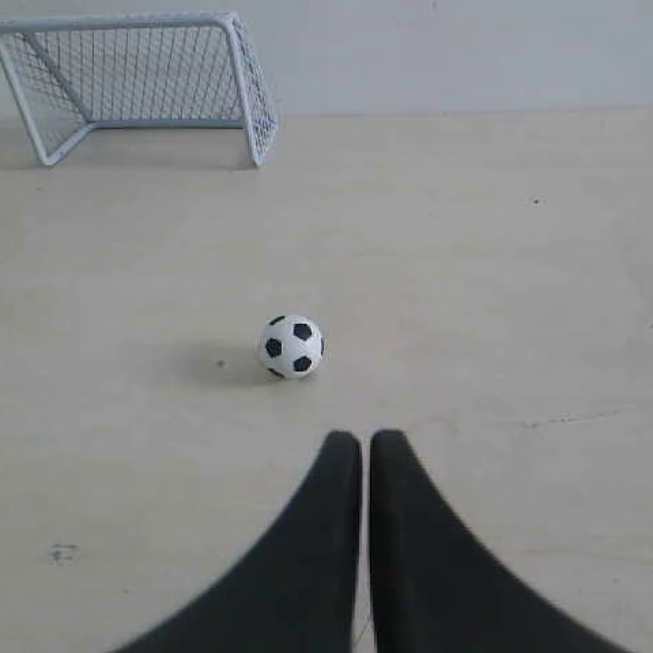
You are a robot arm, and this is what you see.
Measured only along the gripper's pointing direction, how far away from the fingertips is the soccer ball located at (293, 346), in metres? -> 0.222 m
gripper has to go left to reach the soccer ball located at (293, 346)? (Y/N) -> Y
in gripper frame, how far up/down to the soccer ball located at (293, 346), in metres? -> down by 0.075 m
